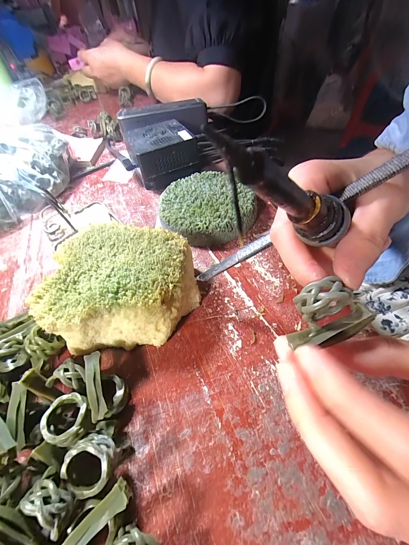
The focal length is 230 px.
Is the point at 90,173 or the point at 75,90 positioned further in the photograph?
the point at 75,90

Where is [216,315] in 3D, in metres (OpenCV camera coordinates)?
(0.010, 0.035, 0.182)

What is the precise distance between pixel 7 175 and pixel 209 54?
37.9 centimetres

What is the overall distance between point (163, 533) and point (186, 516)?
1.3 cm

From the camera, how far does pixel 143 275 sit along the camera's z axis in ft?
0.522

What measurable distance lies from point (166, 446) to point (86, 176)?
34.8 cm

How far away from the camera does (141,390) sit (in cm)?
15.3

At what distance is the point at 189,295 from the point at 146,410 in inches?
3.23

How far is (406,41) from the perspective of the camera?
116.5cm

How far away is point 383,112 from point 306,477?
6.667 ft

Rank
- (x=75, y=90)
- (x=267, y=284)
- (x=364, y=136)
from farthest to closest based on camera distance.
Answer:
(x=364, y=136) > (x=75, y=90) > (x=267, y=284)

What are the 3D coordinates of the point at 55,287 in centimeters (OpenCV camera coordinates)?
(-10.6, 1.0, 16.1)

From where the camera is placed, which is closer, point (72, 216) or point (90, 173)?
point (72, 216)

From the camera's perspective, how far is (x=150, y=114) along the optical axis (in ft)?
1.049

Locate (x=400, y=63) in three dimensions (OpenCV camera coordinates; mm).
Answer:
(1054, -1122, 1210)

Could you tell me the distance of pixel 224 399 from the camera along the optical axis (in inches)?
5.71

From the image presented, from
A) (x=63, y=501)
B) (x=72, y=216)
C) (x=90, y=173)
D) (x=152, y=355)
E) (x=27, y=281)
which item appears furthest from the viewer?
(x=90, y=173)

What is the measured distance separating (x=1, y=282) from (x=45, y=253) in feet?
0.150

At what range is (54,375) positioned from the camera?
141mm

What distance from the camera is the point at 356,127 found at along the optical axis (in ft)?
4.742

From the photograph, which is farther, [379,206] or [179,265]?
[179,265]

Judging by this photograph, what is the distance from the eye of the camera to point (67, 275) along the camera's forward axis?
0.166 meters

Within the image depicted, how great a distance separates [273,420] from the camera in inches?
5.36
